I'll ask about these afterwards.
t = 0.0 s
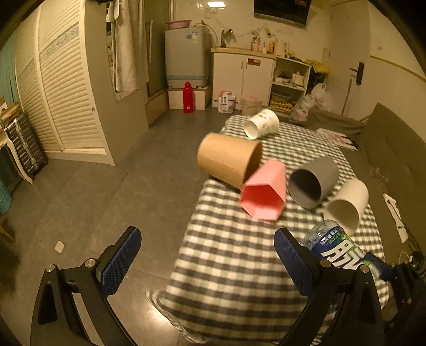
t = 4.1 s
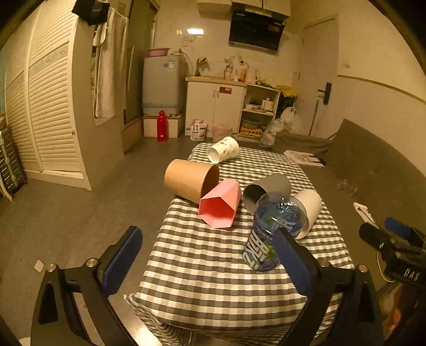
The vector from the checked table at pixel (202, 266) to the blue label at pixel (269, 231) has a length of 4 inches.
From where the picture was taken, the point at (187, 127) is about 82 inches away.
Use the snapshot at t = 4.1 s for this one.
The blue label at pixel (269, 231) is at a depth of 7 inches.
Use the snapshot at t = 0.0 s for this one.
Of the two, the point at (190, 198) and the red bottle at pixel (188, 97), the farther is the red bottle at pixel (188, 97).
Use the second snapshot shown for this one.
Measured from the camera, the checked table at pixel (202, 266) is 9 inches away.
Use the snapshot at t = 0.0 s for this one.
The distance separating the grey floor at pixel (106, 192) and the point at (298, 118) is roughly 82 inches.
